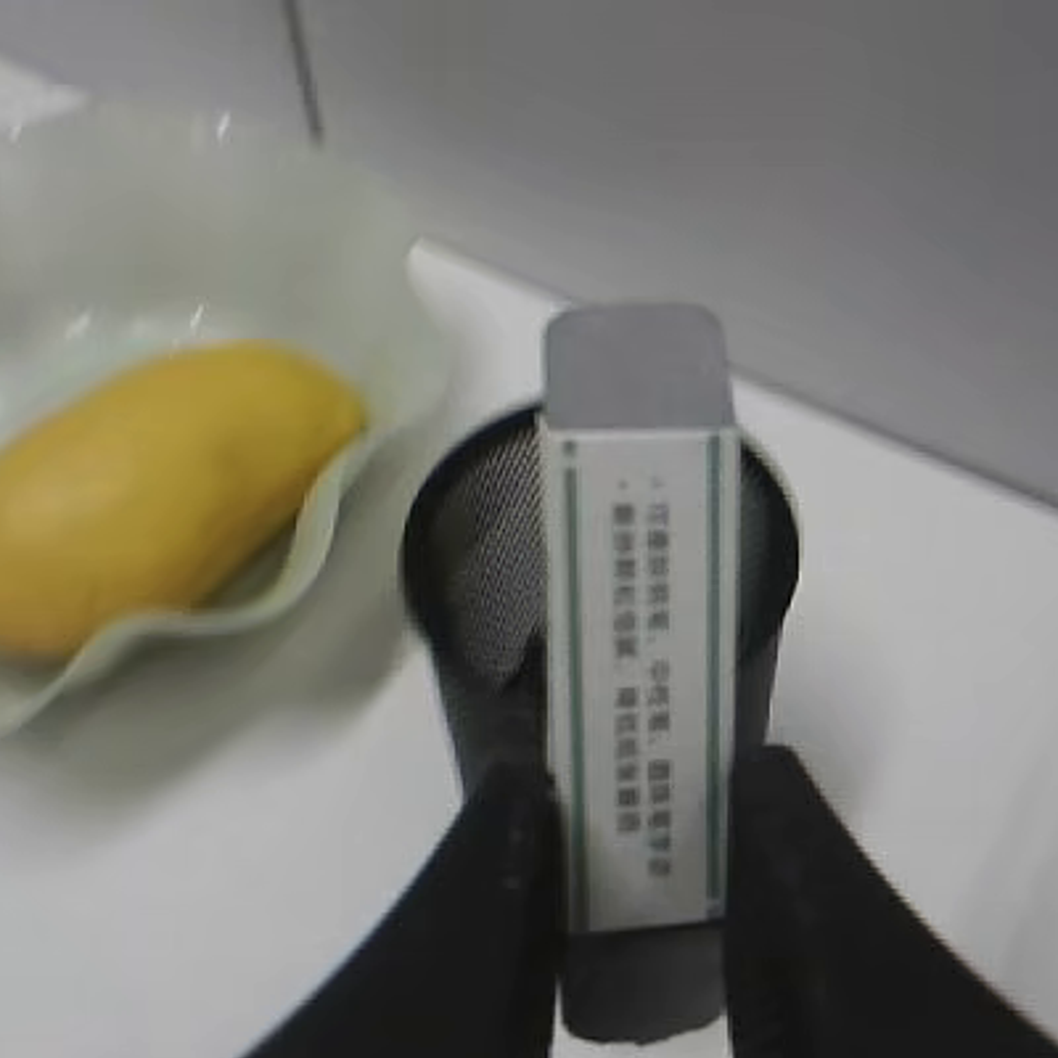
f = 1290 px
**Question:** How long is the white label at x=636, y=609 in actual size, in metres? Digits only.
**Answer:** 0.041

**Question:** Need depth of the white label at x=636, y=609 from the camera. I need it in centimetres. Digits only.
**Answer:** 10.5

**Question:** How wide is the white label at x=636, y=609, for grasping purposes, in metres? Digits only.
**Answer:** 0.015

